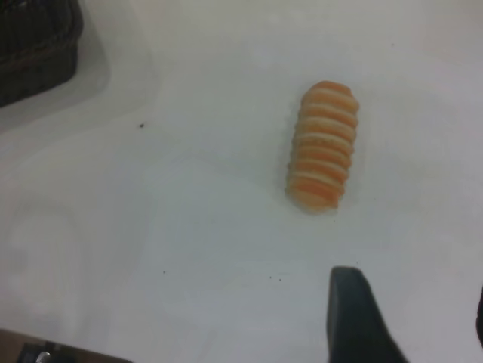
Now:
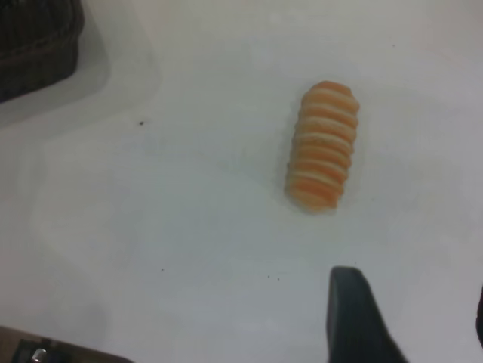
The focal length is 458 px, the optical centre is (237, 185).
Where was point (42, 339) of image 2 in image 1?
[46, 343]
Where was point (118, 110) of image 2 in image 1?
[118, 112]
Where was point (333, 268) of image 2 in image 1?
[333, 269]
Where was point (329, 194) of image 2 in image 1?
[330, 194]
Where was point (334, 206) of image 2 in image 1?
[335, 207]
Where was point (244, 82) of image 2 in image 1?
[243, 82]
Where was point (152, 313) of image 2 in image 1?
[154, 315]
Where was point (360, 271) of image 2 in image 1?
[360, 271]
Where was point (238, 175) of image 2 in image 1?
[238, 176]
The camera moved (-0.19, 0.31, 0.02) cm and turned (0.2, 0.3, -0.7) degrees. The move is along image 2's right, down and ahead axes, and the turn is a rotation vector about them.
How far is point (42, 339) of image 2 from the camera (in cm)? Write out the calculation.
Match in image 1: (46, 343)
Lens distortion: small
Without the rotation = (46, 343) rotated by (-0.2, -0.3, 0.7) degrees = (41, 343)
Disparity in y = 343 - 339 = 4 px, too small to triangulate
Estimated depth ~ 45.3 cm
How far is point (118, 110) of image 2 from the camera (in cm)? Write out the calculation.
Match in image 1: (118, 112)
Lens distortion: small
Without the rotation = (118, 112) rotated by (-0.2, -0.3, 0.7) degrees = (116, 112)
Disparity in x = 116 - 118 = -2 px, too small to triangulate
Estimated depth ~ 54.9 cm
